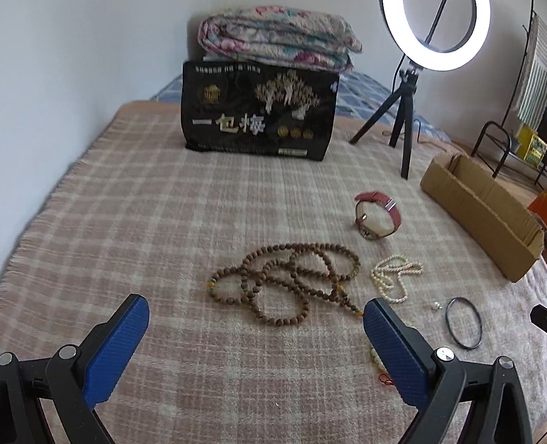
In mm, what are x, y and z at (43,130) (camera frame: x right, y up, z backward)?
(-334, 138, -248)

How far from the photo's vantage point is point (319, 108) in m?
0.369

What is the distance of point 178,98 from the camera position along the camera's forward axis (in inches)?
25.50

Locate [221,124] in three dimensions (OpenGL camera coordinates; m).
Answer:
(-0.079, 0.153, -0.377)

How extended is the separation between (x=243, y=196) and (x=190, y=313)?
169 millimetres

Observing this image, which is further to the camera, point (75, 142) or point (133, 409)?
point (75, 142)

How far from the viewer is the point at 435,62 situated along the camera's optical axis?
0.329m

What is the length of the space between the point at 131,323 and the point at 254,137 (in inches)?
13.96

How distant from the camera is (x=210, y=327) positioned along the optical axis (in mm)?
204

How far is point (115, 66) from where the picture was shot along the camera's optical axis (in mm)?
411

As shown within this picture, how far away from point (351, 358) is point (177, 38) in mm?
1085

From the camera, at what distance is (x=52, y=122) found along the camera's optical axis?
26.3cm

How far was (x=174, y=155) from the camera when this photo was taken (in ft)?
1.241

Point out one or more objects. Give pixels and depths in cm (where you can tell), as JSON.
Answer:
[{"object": "white pearl necklace", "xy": [393, 277]}, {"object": "black printed bag", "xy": [257, 116], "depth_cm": 37.7}, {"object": "tripod", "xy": [407, 92], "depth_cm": 38.6}, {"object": "brown wooden bead necklace", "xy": [287, 279]}, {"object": "dark hoop", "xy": [463, 329]}, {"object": "red watch", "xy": [377, 214], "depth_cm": 34.2}]

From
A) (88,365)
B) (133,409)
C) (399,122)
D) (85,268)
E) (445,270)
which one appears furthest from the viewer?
(399,122)

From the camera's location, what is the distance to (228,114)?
0.370m

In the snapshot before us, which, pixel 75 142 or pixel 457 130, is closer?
pixel 75 142

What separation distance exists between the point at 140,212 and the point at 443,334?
378 millimetres
